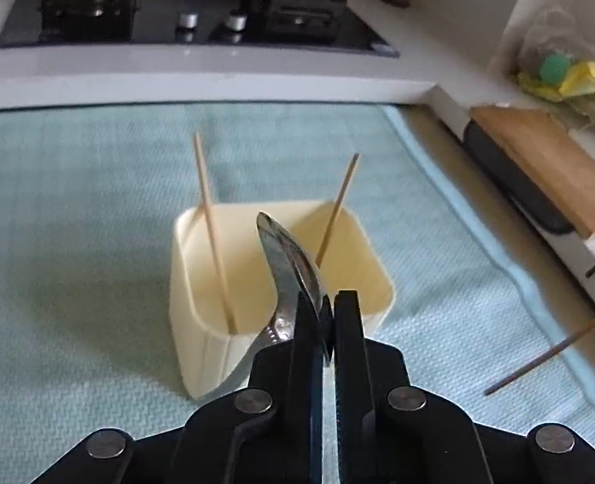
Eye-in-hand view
How far back from the lens is point <497, 103>?
A: 85.3 centimetres
B: 161.6 centimetres
Answer: A
Distance of point <406, 403> from the lens?
A: 8.4 centimetres
B: 3.9 centimetres
Answer: A
Distance of point <373, 116> from the lens?
A: 118.7 centimetres
B: 80.8 centimetres
Answer: B
Which is nearer to us in this shot, the steel spoon near <290, 274> or point <361, 167>?
A: point <361, 167>
B: the steel spoon near <290, 274>
Answer: B
How far from the camera would you say the cream utensil holder near <204, 351> is?
A: 6.5 centimetres
B: 19.6 centimetres
C: 11.3 centimetres
D: 34.1 centimetres
Answer: D
Using depth, how far is the steel spoon near <290, 274> from the cream utensil holder near <204, 351>?
A: 23.6 centimetres
B: 3.1 centimetres
C: 6.1 centimetres
D: 12.0 centimetres
Answer: A
